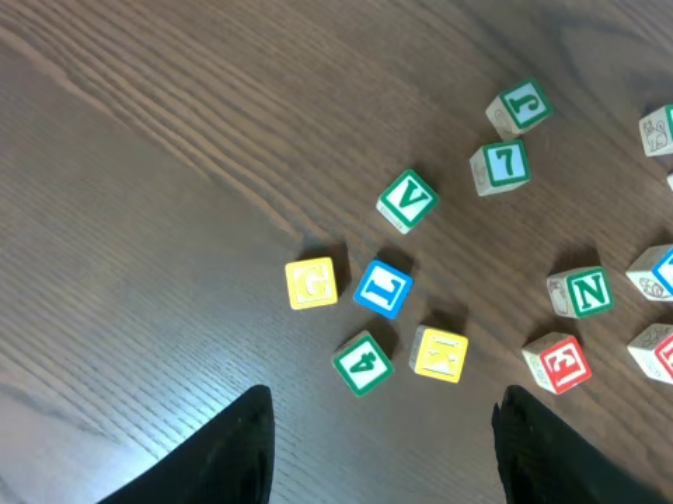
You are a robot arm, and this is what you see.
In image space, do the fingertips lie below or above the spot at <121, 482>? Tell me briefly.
In the image, the fingertips are above the spot at <121, 482>.
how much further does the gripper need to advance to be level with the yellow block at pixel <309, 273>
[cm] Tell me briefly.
Around 18.6 cm to go.
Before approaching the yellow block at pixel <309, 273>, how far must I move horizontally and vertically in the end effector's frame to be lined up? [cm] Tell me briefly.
Move 4.6 cm to the left and 6.9 cm down.
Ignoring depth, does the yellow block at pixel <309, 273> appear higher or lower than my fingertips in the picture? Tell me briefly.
In the picture, the yellow block at pixel <309, 273> appears higher than the fingertips.
